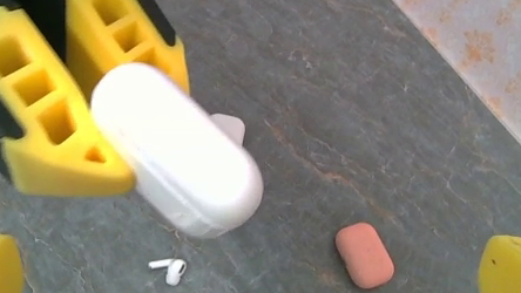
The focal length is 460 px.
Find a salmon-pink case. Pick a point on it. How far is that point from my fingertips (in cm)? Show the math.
Where the fingertips would meet: pixel (251, 257), depth: about 9.3 cm
Salmon-pink case: pixel (364, 256), depth: about 43.8 cm
Forward = object depth - fingertip depth = 43.8 - 9.3 = 34.5 cm
Right of the fingertips: about 10.9 cm
Down from the fingertips: about 12.9 cm
Distance = sqrt(forward^2 + right^2 + down^2) = sqrt(34.5^2 + 10.9^2 + 12.9^2) = 38.4 cm
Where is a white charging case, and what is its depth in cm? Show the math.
Position in the image: (177, 149)
Opposite edges: (96, 86), (247, 219)
Span in the image = sqrt((247 - 96)^2 + (219 - 86)^2) = 201 px
Physical span: about 5.9 cm
Distance = focal length * physical span / span in the image = 460 * 5.9 / 201 = 13.5 cm
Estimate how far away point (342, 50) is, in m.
0.645
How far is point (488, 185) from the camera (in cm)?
54.7
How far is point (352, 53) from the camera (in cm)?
64.7
